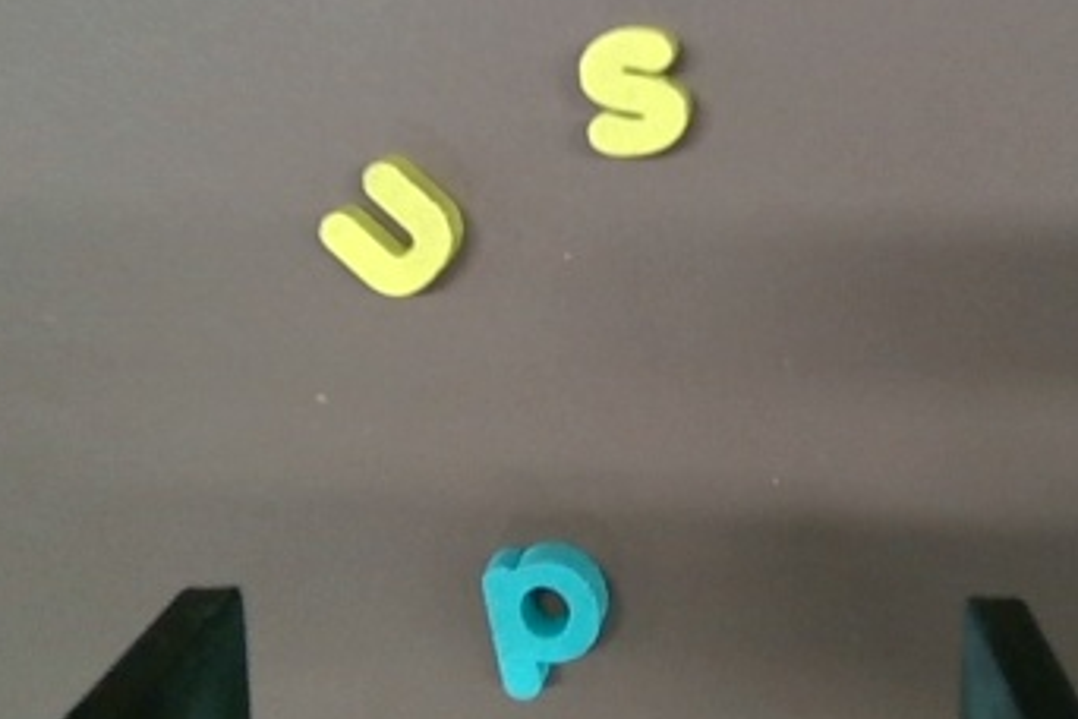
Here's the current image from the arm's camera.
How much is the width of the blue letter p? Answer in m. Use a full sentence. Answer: To fit around the blue letter p, the fingers should spread 0.026 meters.
